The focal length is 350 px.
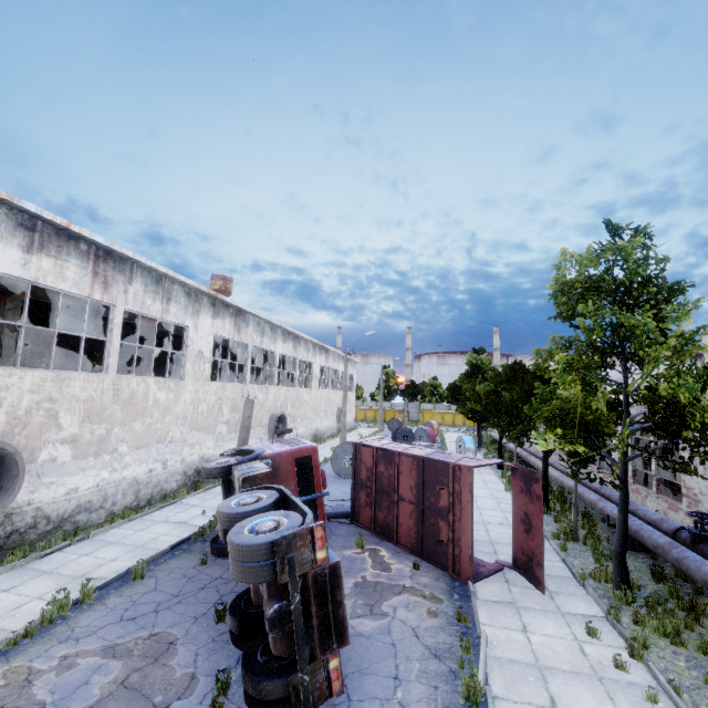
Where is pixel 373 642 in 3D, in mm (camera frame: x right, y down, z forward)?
(395, 5880, 7223)

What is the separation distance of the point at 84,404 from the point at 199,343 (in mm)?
6442

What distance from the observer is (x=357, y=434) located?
43094 millimetres

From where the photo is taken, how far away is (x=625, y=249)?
28.8 ft

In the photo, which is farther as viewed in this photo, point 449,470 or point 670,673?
point 449,470

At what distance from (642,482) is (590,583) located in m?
17.3

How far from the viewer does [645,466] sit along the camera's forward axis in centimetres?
2864

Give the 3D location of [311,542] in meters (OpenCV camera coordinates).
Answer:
(-0.70, 3.09, 5.79)

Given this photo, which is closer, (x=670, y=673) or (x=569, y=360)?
(x=670, y=673)

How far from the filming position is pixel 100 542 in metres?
11.4

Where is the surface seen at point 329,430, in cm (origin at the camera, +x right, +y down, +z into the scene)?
(-281, 867, 3994)

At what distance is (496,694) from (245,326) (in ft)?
66.1

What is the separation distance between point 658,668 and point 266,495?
835 centimetres

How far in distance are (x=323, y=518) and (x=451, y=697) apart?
6.68 m

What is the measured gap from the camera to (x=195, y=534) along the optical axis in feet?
38.6

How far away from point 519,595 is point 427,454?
427 centimetres

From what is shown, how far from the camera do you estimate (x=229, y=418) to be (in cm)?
2070

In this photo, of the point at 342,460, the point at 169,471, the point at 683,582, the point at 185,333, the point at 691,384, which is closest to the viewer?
the point at 691,384

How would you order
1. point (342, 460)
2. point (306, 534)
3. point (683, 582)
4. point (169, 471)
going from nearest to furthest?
point (306, 534), point (683, 582), point (169, 471), point (342, 460)

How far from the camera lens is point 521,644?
7.32 meters

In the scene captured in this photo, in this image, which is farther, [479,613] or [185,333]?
[185,333]

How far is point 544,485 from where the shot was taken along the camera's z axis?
16.0 metres

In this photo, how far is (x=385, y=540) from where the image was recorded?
12.2 metres
